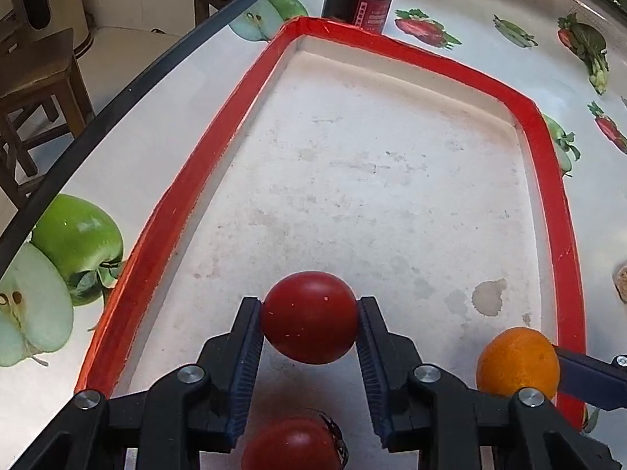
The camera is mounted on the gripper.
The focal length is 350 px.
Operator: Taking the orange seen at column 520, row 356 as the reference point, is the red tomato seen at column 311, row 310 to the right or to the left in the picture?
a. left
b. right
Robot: a
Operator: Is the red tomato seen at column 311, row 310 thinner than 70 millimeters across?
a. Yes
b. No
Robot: a
